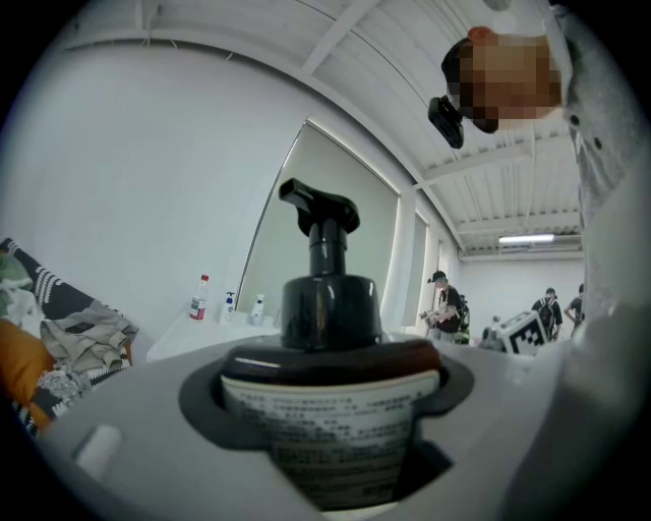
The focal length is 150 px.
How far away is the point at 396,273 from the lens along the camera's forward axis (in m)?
1.751

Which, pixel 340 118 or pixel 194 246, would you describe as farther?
pixel 340 118

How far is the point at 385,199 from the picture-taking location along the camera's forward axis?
178.4cm

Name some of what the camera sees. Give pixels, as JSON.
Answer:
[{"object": "printed label", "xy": [329, 428]}]

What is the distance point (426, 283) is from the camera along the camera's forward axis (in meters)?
2.368

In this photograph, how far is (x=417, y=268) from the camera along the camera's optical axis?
2.262 metres

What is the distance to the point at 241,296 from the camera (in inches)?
37.02

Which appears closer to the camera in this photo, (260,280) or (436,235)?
(260,280)

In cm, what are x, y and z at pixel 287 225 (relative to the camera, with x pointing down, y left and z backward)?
(-26.2, 30.5, -112.1)

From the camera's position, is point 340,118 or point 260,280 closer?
point 260,280

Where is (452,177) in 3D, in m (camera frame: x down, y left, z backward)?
(-1.070, -1.609, -1.519)

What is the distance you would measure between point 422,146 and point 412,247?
1.303 meters

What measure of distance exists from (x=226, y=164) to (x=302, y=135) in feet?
2.677

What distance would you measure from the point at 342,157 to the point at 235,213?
4.043 ft

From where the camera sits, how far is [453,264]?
300.2 cm

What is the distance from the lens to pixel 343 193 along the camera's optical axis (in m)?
1.416

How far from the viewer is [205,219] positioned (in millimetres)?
674

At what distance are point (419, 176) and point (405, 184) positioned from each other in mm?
219
